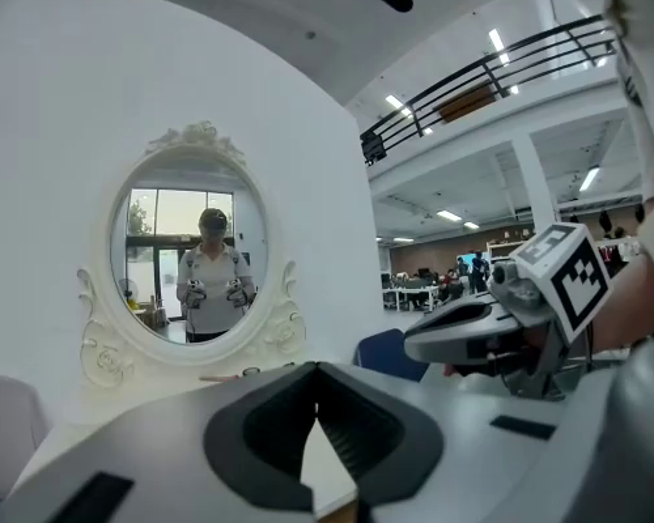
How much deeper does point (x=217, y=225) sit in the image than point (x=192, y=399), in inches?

Around 18.9 inches deeper.

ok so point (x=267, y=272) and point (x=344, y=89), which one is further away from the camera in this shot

Probably point (x=344, y=89).

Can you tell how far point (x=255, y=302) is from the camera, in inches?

That's 22.3 inches.

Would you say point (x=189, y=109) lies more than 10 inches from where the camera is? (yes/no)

Yes.

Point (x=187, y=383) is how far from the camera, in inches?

It's 15.8 inches away.

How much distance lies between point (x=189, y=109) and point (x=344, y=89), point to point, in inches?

182.8 inches

